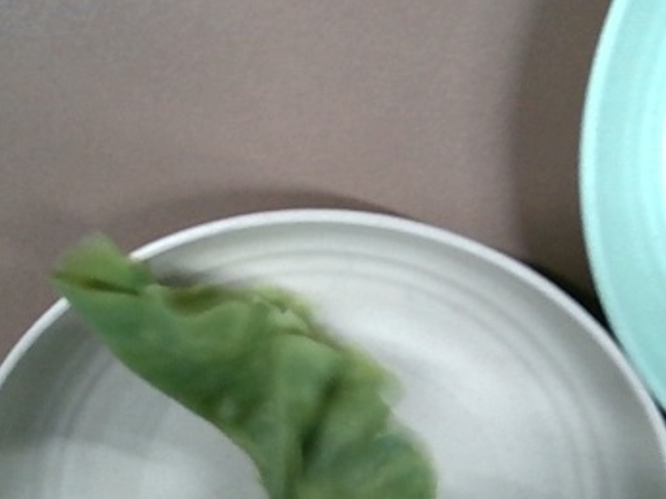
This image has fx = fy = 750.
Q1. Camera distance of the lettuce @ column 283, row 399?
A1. The lettuce @ column 283, row 399 sits about 7.2 inches away.

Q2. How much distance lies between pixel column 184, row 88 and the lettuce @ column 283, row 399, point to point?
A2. Best guess: 3.3 inches.

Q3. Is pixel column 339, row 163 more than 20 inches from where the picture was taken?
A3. no

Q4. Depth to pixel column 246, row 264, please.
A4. It's about 7.4 inches away.

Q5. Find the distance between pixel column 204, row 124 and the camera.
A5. Roughly 7.8 inches.

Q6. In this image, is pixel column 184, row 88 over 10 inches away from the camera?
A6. no

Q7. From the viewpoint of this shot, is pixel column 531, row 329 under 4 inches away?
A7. no

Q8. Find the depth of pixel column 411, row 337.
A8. Around 7.8 inches.

